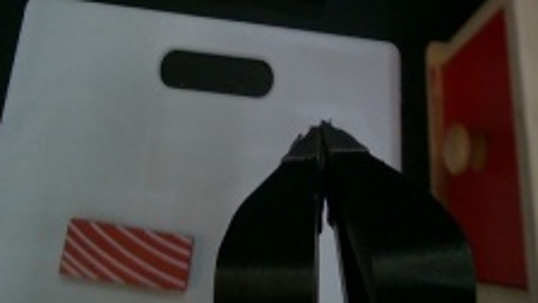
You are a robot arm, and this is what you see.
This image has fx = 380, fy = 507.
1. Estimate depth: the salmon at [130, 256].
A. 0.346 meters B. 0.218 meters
B
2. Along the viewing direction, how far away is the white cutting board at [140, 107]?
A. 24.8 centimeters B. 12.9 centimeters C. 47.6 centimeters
A
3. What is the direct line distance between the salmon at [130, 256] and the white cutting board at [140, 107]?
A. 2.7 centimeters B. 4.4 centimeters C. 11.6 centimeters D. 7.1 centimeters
D
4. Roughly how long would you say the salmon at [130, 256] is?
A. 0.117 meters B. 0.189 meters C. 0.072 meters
C
